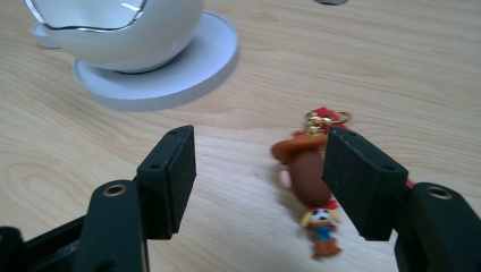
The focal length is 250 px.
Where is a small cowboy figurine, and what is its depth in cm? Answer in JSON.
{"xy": [318, 218], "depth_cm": 13.9}
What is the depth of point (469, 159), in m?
0.175
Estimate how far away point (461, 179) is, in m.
0.165
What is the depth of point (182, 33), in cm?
20.2
